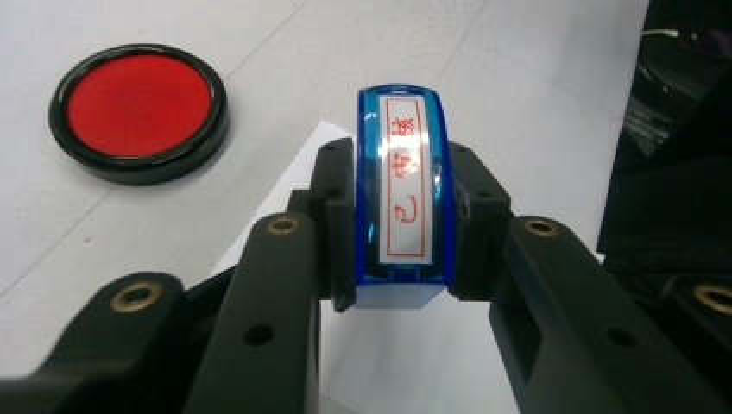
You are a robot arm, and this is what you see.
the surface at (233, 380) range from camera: 1.7 in
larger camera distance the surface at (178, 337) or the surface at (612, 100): the surface at (612, 100)
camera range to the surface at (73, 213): 5.8 in
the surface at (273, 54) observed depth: 7.9 in
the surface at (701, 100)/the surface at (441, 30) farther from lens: the surface at (701, 100)
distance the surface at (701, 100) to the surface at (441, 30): 9.9 in
